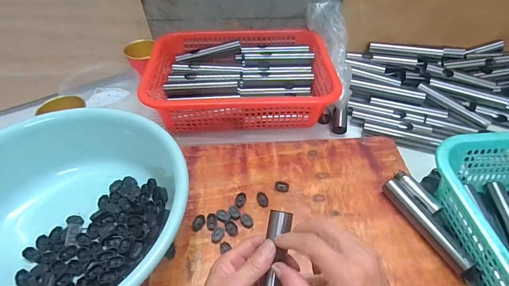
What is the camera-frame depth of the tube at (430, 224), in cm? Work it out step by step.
Edge pixels: (388, 180), (478, 278)
True size across the view ≈ 18.2 cm
Size in the image = √((478 − 388)² + (278 − 180)²) = 133 px
Focal length ≈ 310 px
Depth = focal length × true size / size in the image = 310 × 18.2 / 133 = 42.4 cm
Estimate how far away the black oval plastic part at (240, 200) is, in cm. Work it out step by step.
Edge pixels: (240, 192), (240, 207)
True size across the view ≈ 2.3 cm
Size in the image = 207 − 192 = 15 px
Depth = focal length × true size / size in the image = 310 × 2.3 / 15 = 47.5 cm
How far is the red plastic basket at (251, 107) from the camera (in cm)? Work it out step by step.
Edge pixels: (137, 89), (341, 84)
True size across the view ≈ 39.8 cm
Size in the image = √((341 − 137)² + (89 − 84)²) = 204 px
Depth = focal length × true size / size in the image = 310 × 39.8 / 204 = 60.5 cm
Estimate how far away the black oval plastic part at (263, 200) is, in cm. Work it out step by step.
Edge pixels: (262, 192), (262, 207)
True size across the view ≈ 2.3 cm
Size in the image = 207 − 192 = 15 px
Depth = focal length × true size / size in the image = 310 × 2.3 / 15 = 47.5 cm
